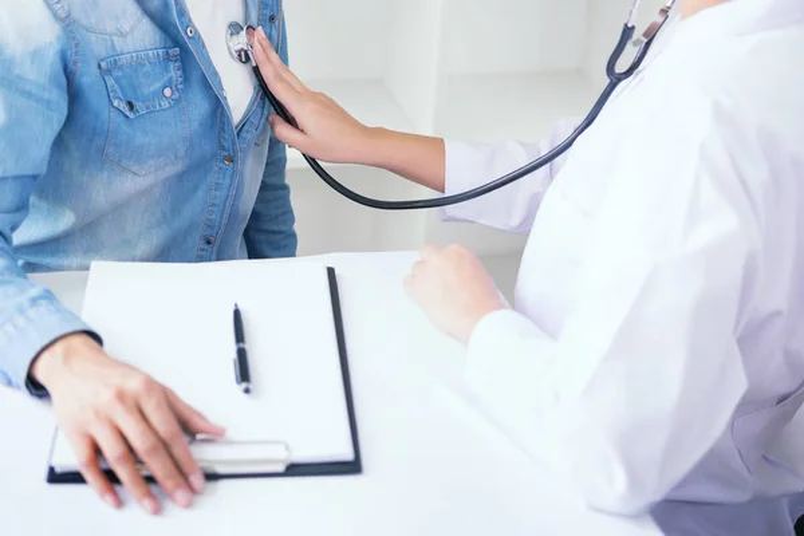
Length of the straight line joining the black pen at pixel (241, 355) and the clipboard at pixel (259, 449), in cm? About 12 centimeters.
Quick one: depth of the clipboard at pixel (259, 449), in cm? About 119 centimeters.
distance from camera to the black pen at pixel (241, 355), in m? About 1.28 meters.
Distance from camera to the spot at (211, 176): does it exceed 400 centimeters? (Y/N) N.
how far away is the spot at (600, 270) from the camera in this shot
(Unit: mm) About 1160 millimeters.
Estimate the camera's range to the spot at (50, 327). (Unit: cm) About 126 centimeters.
